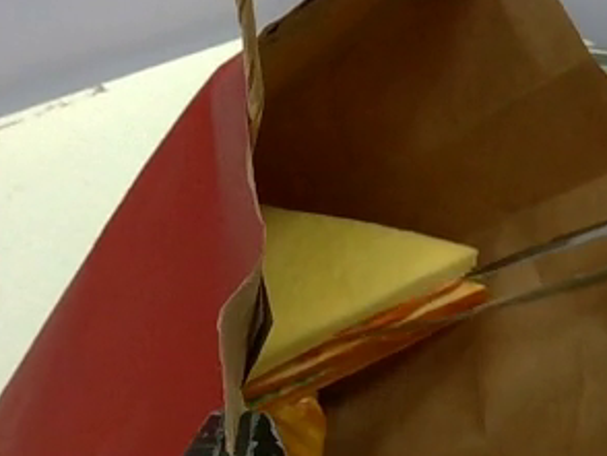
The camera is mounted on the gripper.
Q: 20 cm — is pixel column 395, row 215 closer than that to the camera?
A: No.
Q: how far pixel column 494, row 240 from pixel column 395, row 215
Reply in plain English.
A: 4.8 cm or so.
Q: Which of pixel column 27, row 83 or pixel column 494, row 240 is the shorter distance from the camera? Reply in plain English.
A: Looks like pixel column 494, row 240.
